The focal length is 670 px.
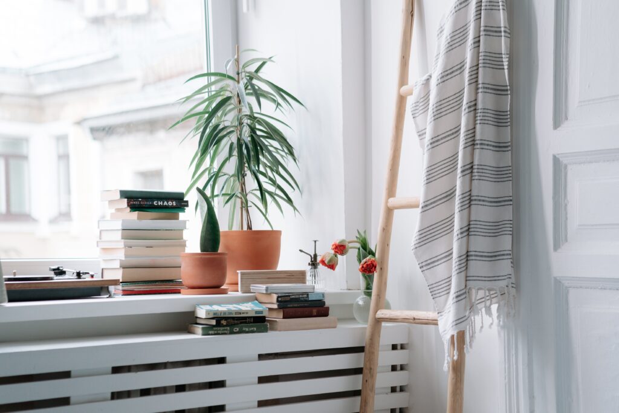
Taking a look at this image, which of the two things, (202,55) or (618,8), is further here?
(202,55)

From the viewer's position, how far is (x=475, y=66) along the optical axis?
64.3 inches

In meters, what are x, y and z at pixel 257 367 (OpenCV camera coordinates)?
(-0.14, 0.44, 1.81)

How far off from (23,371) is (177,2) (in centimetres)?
167

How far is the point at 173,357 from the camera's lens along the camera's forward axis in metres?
1.71

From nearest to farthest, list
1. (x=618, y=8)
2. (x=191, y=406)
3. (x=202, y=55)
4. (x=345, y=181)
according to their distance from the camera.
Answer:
1. (x=618, y=8)
2. (x=191, y=406)
3. (x=345, y=181)
4. (x=202, y=55)

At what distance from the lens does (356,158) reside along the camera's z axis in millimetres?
2289

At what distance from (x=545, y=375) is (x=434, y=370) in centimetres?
45

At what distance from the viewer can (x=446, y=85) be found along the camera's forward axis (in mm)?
1674

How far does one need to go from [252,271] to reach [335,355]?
37 centimetres

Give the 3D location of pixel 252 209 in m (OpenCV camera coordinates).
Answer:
(-0.24, 0.01, 2.78)

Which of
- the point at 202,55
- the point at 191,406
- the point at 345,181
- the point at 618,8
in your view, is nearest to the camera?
the point at 618,8

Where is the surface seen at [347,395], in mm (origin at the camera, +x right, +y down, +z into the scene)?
(113, 564, 1991)

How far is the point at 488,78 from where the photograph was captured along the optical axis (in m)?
1.62

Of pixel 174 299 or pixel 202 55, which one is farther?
pixel 202 55

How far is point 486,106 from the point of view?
1.61 meters

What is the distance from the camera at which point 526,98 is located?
64.6 inches

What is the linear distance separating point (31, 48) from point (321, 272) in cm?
133

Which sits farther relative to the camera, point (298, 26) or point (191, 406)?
point (298, 26)

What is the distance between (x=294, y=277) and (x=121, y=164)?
0.93m

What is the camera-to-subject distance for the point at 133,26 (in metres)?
2.62

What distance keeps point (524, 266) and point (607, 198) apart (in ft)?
0.89

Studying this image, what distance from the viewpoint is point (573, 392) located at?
1.52 meters
